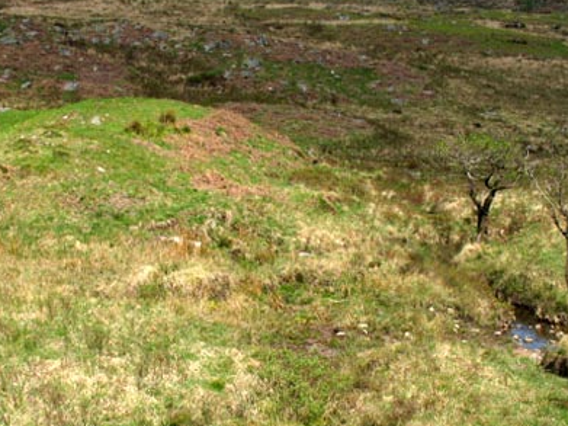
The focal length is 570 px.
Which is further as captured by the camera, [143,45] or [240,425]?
[143,45]

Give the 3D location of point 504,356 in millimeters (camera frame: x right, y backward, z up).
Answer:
(6139, -16298, -4005)

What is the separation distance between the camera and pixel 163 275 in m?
18.5

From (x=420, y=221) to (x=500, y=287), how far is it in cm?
742

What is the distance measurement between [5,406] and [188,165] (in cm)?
1875

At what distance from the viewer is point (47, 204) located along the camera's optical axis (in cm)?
2231

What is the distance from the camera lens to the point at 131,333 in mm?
14721

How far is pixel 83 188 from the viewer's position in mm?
23749

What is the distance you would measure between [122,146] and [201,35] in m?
43.7

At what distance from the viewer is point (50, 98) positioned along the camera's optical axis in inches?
1760

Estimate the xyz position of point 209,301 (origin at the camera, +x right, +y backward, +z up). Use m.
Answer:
(-2.30, -17.61, -2.74)

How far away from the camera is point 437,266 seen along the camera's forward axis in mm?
23802

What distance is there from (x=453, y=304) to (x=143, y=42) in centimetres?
5298

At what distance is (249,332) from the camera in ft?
52.7

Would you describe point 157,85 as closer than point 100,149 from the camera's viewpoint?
No

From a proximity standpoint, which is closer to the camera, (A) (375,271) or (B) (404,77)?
(A) (375,271)

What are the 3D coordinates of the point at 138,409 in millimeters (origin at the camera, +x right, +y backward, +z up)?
(-3029, -11808, -4078)

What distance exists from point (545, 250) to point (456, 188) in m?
12.3

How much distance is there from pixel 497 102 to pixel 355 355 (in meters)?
55.1

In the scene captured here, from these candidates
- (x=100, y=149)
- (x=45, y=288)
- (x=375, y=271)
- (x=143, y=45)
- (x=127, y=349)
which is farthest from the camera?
(x=143, y=45)

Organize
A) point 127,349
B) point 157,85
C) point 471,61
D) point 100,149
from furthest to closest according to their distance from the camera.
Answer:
point 471,61 → point 157,85 → point 100,149 → point 127,349

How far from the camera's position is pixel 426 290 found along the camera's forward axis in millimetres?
20558

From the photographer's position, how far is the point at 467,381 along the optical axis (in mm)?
14240
